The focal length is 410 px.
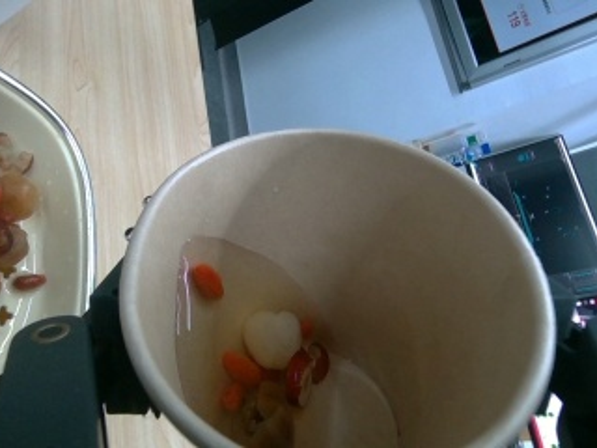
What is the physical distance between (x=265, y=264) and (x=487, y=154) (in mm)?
1653

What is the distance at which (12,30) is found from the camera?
298 millimetres

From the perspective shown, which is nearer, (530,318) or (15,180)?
(530,318)

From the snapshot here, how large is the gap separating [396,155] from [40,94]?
321mm

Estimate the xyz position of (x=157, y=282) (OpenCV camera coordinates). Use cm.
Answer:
(-2.8, 1.2, 7.8)

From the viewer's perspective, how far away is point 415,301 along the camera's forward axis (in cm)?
10.5

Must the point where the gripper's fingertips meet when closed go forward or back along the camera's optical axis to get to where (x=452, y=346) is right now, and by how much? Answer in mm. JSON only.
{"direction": "back", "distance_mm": 20}

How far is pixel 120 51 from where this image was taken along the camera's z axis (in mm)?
401

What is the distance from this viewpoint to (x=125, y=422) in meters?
0.298

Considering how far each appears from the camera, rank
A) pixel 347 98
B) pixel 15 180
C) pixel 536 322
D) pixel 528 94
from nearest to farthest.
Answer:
1. pixel 536 322
2. pixel 15 180
3. pixel 528 94
4. pixel 347 98

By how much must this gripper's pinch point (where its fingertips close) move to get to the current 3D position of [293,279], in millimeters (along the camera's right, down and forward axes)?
(-4, 9, 15)

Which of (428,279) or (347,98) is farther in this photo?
(347,98)

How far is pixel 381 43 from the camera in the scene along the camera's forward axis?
5.014 ft

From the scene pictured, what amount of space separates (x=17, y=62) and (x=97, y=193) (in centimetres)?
11.3

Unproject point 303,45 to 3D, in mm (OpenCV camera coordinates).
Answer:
(18, -743, 1689)

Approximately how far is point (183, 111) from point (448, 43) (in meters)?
1.244

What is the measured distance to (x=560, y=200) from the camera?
1608mm

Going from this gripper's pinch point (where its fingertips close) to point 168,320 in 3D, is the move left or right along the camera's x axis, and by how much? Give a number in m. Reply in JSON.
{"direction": "left", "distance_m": 0.030}

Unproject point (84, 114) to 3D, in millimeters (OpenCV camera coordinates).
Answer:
(-186, -95, 341)

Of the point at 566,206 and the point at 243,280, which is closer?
the point at 243,280

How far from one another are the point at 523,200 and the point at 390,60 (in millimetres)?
768

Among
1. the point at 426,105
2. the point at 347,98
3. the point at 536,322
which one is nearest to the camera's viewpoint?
the point at 536,322

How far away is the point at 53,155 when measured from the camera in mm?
167

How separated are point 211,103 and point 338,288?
1.692 m

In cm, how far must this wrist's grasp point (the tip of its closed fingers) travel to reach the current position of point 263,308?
2.4

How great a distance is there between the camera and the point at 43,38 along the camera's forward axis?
0.323 meters

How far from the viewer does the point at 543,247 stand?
161.3cm
